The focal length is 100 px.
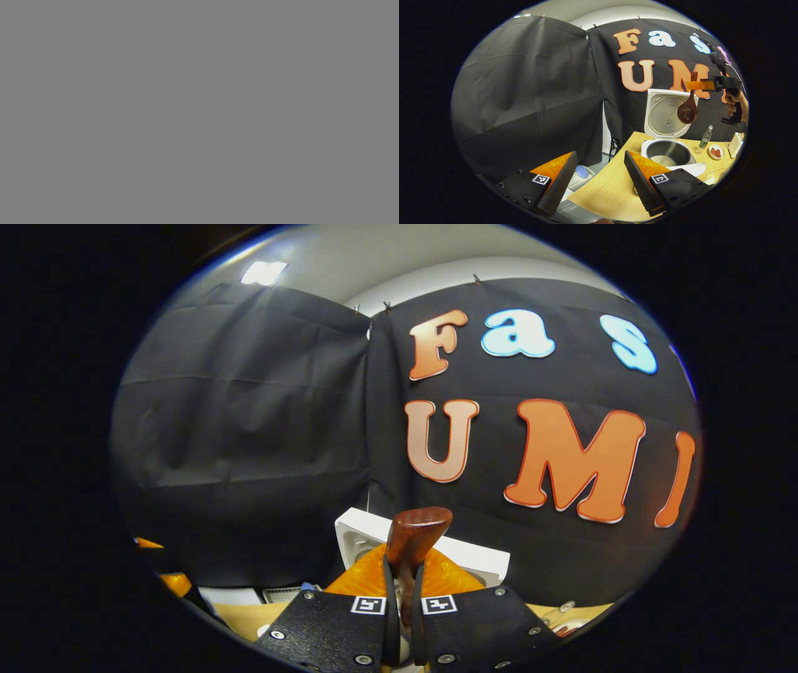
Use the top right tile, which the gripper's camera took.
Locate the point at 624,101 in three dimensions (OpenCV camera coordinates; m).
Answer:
(0.264, -0.141, 1.001)

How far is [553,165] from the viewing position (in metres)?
0.10

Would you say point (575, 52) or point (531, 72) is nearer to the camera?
point (531, 72)

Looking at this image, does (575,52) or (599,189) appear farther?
(575,52)

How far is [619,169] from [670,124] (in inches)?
13.63

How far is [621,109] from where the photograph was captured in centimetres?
109.4

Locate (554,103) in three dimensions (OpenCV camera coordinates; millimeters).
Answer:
(-285, -72, 599)

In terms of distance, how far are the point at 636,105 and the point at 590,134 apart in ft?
1.89

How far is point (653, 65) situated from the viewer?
2.077 feet

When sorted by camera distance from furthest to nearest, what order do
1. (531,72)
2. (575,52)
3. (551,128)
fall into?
(575,52) → (551,128) → (531,72)

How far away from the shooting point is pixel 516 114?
38.9 centimetres

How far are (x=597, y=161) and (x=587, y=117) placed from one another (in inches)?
31.55

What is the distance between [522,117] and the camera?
41.4 centimetres

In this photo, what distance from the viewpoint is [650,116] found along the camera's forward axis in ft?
1.29

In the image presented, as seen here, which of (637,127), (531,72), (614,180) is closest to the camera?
(614,180)

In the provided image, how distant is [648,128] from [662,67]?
0.59 meters

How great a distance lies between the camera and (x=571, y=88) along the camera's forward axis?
722 mm

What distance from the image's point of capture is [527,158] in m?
0.44

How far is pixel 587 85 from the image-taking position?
0.89 m

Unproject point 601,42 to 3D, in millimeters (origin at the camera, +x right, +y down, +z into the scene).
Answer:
(32, -943, 882)

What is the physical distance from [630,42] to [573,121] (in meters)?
0.97

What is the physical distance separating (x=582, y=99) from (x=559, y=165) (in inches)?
29.77
